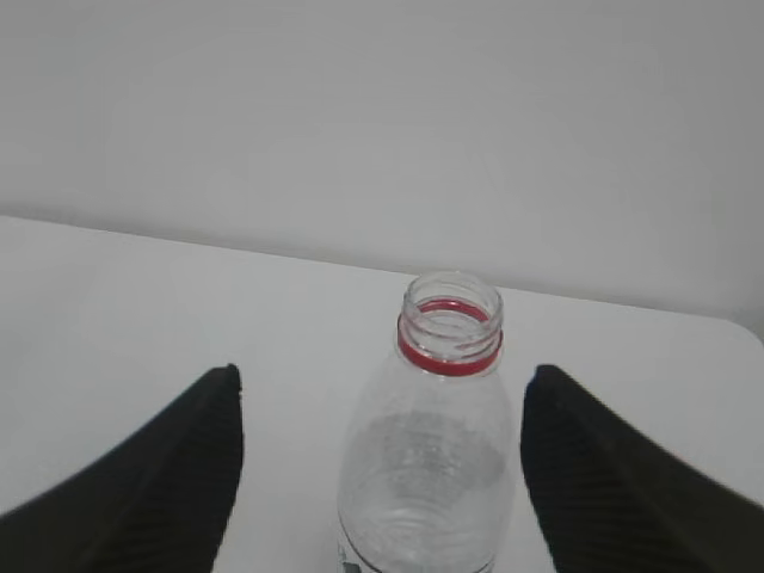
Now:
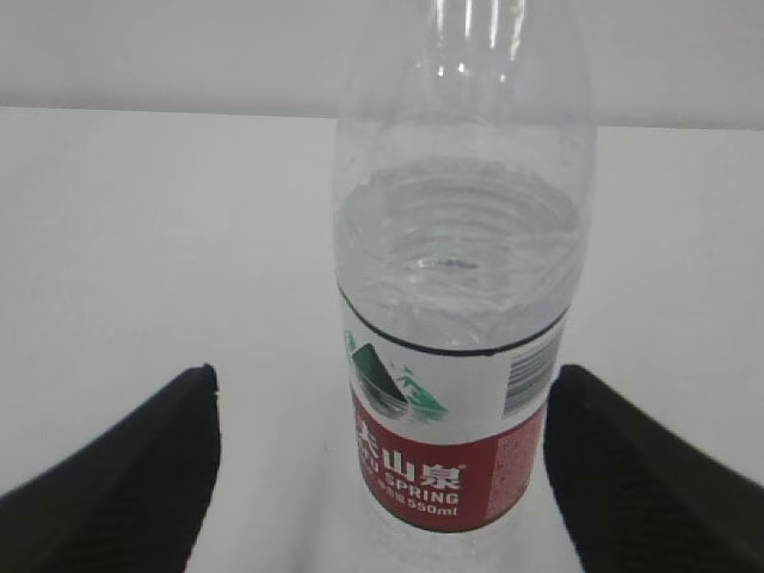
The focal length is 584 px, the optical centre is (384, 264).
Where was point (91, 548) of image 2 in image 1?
on the gripper
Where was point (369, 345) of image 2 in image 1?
[357, 565]
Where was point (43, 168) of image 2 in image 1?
[81, 292]
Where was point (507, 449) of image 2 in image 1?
out of view
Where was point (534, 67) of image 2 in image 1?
[510, 242]
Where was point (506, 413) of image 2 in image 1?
out of view
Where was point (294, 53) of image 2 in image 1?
[309, 208]
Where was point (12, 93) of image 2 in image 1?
[56, 209]
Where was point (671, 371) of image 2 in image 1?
hidden
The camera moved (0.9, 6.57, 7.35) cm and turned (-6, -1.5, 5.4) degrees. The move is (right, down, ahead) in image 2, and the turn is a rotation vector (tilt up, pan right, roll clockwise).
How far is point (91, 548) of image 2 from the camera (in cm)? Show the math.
Match in image 1: it moves with the camera, so can't triangulate
Estimated depth ≈ 6.9 cm
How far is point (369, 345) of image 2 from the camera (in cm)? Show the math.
Match in image 1: (357, 565)
Lens distortion: small
Without the rotation = (357, 565) rotated by (6, 1.5, -5.4) degrees = (398, 492)
Shift in y = 492 - 345 = 147 px
Pixels from centre = 492 - 264 = 228 px
Depth = (focal length · move down - pixels from centre · move ahead) / shift = (584 · 6.57 - 228 · 7.35) / 147 = (3836.88 - 1675.8) / 147 = 2161.08 / 147 = 14.7 cm
